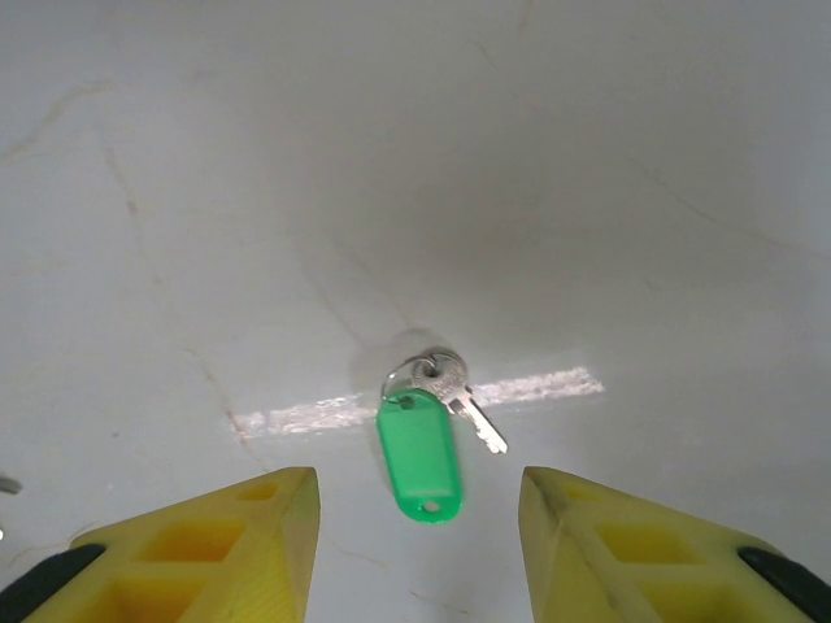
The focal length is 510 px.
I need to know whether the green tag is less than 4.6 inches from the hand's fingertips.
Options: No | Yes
Yes

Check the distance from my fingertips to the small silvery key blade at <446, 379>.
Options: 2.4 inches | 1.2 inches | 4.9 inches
2.4 inches

